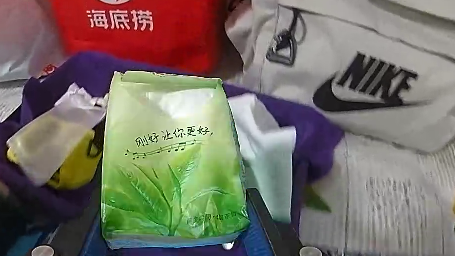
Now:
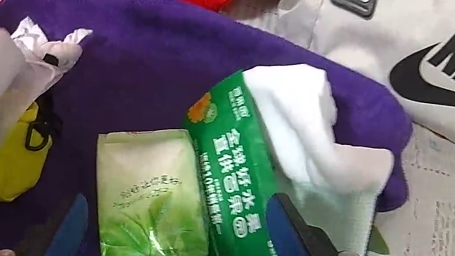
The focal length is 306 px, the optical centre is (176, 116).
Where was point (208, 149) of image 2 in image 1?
hidden
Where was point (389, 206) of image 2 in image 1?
[318, 174]
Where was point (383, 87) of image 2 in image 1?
[310, 108]
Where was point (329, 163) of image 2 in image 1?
[260, 138]
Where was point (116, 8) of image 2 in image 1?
hidden
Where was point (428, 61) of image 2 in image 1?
[337, 84]
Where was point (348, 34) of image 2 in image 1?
[281, 79]
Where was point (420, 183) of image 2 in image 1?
[352, 168]
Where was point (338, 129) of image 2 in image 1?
hidden
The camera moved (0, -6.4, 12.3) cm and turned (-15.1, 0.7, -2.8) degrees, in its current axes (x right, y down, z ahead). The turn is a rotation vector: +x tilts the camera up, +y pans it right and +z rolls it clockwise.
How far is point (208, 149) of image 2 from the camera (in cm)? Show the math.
Match in image 1: hidden, so can't triangulate
Estimated depth: about 17.6 cm
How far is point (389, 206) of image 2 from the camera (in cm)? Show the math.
Match in image 1: (318, 174)
Lens distortion: too large to triangulate
Estimated depth: about 14.6 cm
